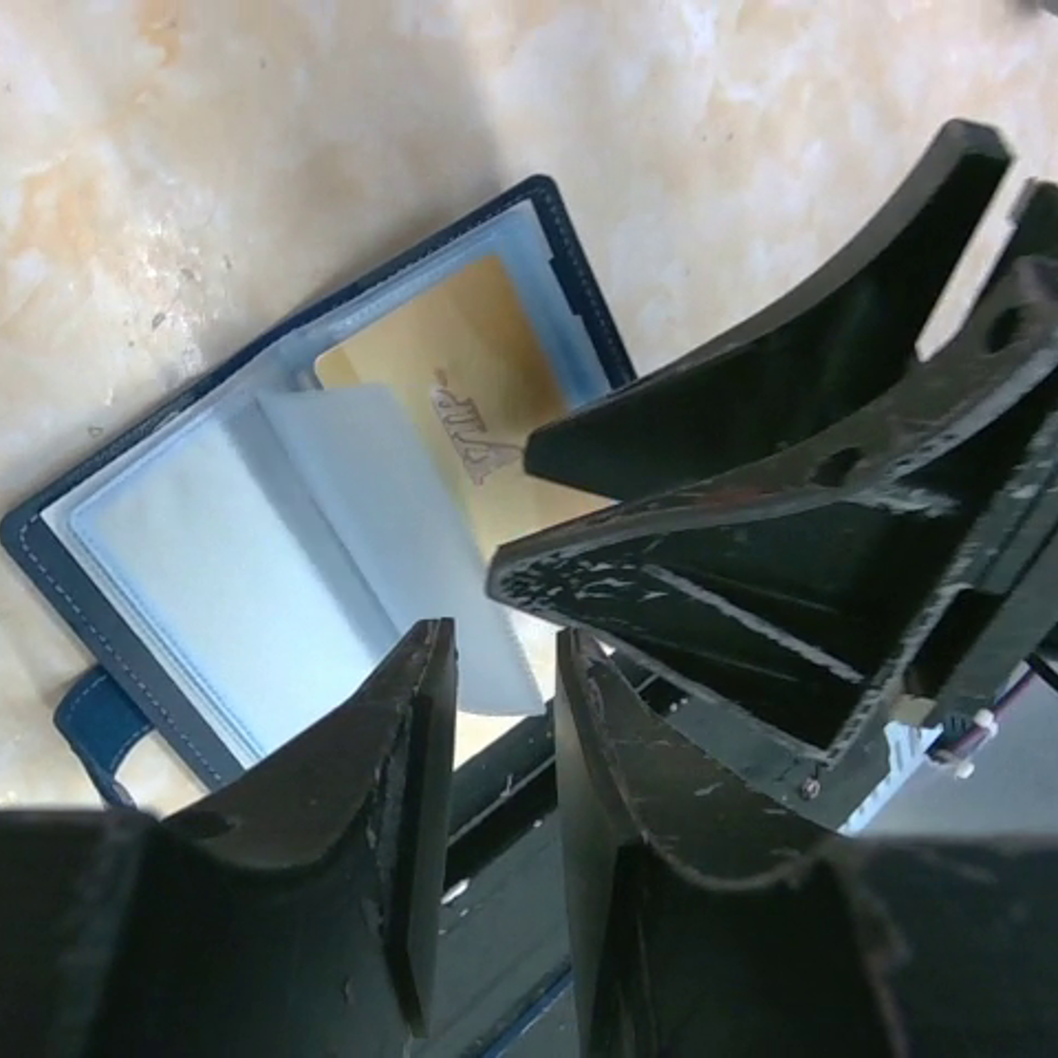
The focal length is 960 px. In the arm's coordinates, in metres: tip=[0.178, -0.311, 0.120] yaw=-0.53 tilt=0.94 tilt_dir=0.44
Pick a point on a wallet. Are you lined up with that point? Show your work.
Wallet: pixel (285, 523)
Spot straight below the gripper: (240, 563)
Offset right in the image ≈ 0.012 m
Offset up in the image ≈ 0.009 m
Image right, in the arm's axes = (cos(yaw), sin(yaw)) = (cos(-0.53), sin(-0.53)) = (0.863, -0.506)
Image up, in the arm's axes = (-sin(yaw), cos(yaw)) = (0.506, 0.863)
Move = offset right × image right + offset up × image up = 0.012 × (0.863, -0.506) + 0.009 × (0.506, 0.863) = (0.015, 0.002) m
Target = tip + move = (0.178, -0.311) + (0.015, 0.002) = (0.193, -0.309) m
Distance to move = √(0.015² + 0.002²) = 0.015 m
Lined up (within 0.02 m)? 0.015 < 0.02, so yes
